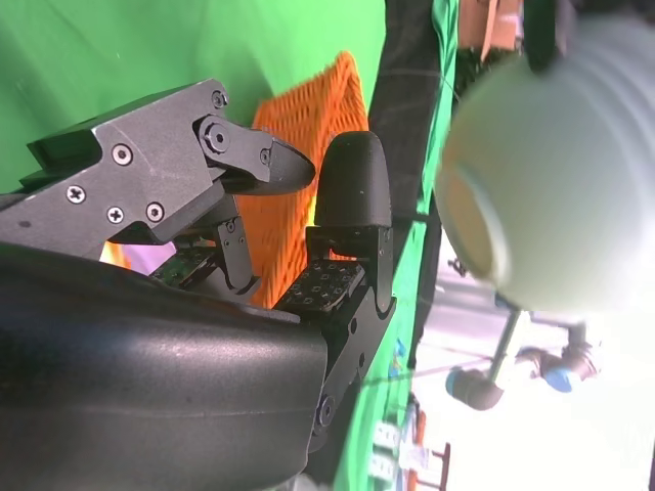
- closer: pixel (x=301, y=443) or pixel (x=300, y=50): Pixel (x=301, y=443).
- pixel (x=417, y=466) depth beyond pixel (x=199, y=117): 705 millimetres.
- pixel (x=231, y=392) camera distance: 77 millimetres.
